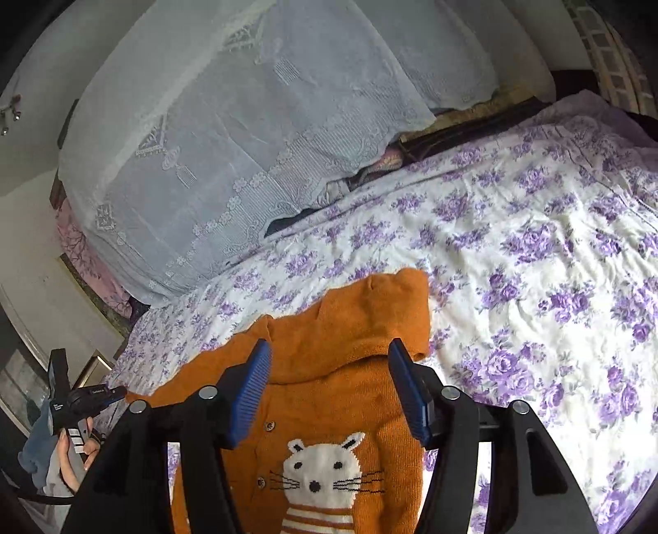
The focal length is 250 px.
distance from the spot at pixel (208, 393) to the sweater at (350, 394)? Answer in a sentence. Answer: It comes to 6.4 inches.
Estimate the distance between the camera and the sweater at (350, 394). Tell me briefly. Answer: Estimated at 8.2 inches.
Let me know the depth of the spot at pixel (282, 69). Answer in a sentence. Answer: I'd say 18.5 inches.
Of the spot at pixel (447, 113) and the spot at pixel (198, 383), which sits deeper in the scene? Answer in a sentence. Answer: I'd go with the spot at pixel (447, 113).
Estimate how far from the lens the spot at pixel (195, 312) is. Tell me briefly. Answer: Roughly 24.9 inches.
